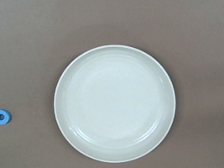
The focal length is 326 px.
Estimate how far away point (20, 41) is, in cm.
52.8
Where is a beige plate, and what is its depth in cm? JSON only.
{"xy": [114, 103], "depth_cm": 55.2}
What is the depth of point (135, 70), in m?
0.543
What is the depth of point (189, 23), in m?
0.537
